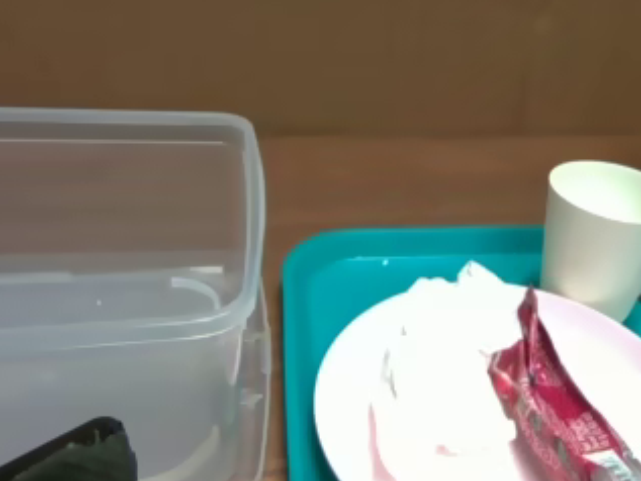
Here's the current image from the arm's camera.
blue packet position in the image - no blue packet in this image
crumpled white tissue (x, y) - (433, 352)
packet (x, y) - (561, 413)
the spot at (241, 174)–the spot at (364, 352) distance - 113 millimetres
